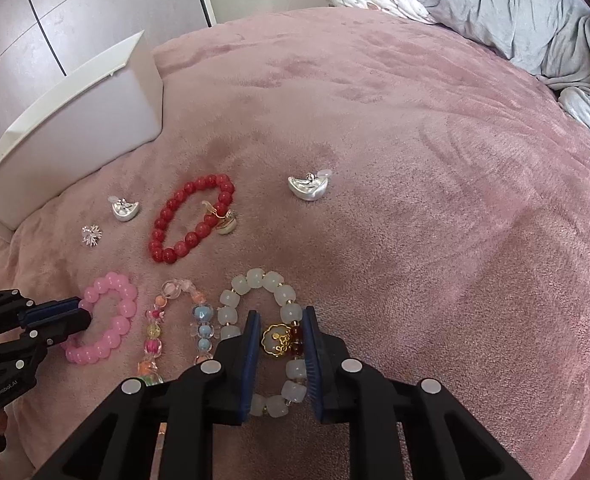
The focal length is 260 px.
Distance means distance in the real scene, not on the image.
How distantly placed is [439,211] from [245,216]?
13.0 cm

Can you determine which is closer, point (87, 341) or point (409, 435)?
point (409, 435)

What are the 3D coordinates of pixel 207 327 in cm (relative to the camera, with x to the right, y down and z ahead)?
(-4.7, 4.7, 13.0)

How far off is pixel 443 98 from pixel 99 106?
387mm

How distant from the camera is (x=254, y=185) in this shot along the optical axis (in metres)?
0.187

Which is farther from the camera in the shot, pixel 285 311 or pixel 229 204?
pixel 229 204

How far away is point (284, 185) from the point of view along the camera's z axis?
0.183m

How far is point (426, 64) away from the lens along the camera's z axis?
33.3cm

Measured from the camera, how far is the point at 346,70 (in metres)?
0.304

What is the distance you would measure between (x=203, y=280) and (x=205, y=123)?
0.577ft

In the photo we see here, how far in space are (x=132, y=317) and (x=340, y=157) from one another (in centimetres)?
18.7

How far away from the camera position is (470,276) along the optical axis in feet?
0.413

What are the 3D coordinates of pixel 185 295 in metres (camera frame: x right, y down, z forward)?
(-0.065, 0.033, 0.143)

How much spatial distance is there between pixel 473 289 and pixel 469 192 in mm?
81

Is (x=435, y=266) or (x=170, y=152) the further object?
(x=170, y=152)

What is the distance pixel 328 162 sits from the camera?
7.54 inches

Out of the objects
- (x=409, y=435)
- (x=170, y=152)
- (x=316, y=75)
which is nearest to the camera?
(x=409, y=435)

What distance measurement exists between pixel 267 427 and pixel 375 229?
123mm

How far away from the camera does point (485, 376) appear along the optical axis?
0.091m

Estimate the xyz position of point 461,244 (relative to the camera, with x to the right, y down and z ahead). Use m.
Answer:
(0.103, 0.001, 0.139)

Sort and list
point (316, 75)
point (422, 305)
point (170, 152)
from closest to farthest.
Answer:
point (422, 305) < point (170, 152) < point (316, 75)

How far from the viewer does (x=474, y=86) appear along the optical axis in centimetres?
28.7

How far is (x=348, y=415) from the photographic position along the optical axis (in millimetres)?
63
